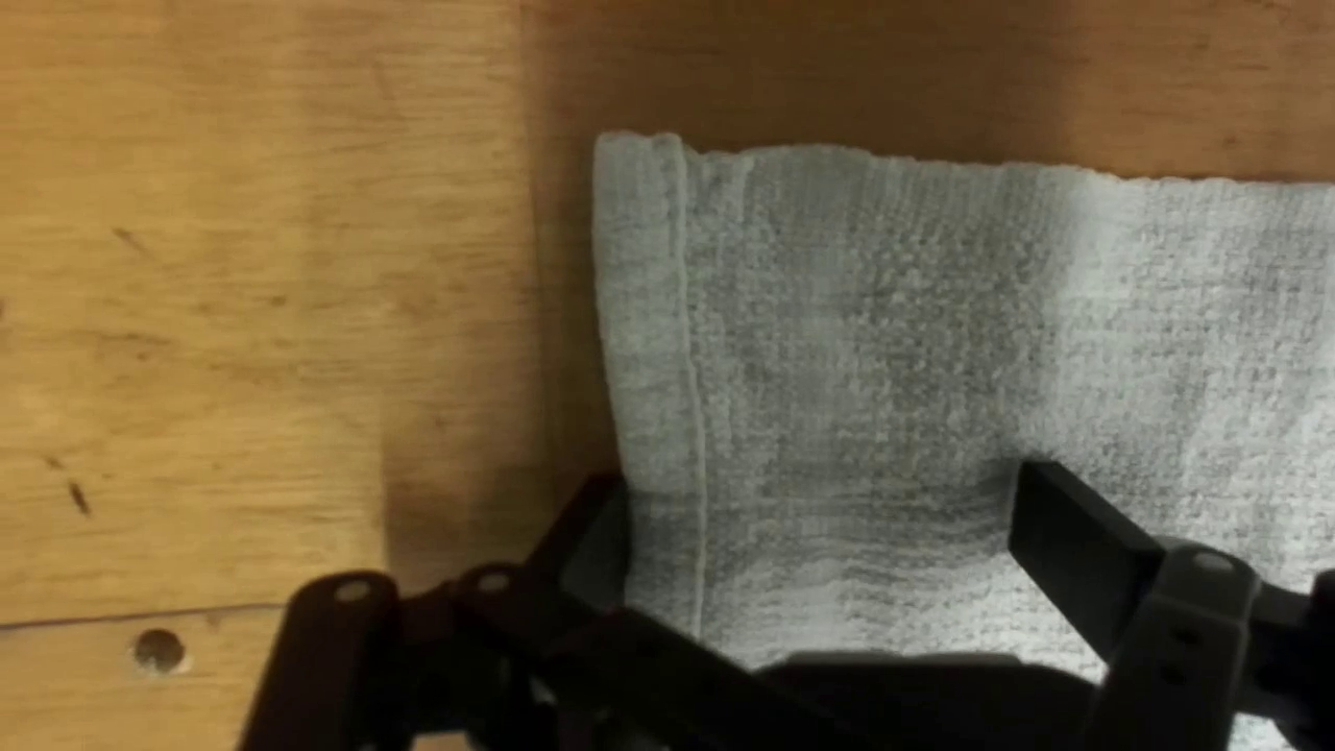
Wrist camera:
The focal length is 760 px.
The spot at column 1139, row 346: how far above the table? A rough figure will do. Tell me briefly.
Measured up from the table, the spot at column 1139, row 346 is at 0 inches.
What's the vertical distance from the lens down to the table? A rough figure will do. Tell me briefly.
The lens's height over the table is 6 inches.
